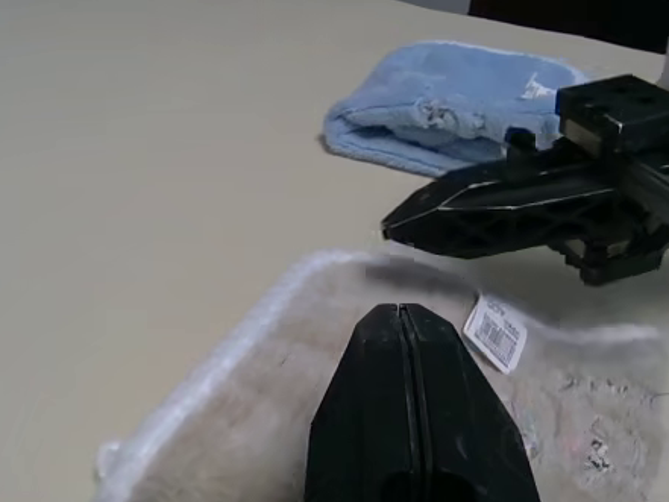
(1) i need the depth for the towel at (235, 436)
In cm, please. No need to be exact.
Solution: Approximately 20 centimetres.
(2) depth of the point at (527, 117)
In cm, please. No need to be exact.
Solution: Approximately 35 centimetres.
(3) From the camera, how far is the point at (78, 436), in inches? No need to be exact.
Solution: Approximately 9 inches.
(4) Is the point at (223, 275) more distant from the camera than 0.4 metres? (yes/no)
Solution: No.
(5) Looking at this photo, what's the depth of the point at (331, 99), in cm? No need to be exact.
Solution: Approximately 47 centimetres.
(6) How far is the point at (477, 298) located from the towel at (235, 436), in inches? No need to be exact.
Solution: Approximately 5 inches.
